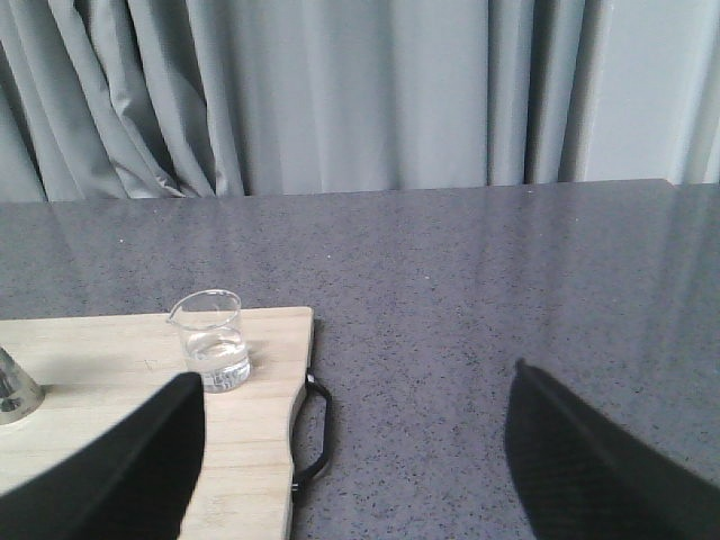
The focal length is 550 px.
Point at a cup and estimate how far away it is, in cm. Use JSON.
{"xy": [206, 317], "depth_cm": 41.3}
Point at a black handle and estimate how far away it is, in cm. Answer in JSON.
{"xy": [304, 477], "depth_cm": 34.5}
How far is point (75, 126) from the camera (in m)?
0.75
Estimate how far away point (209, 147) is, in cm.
77.7
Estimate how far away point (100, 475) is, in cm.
7.5
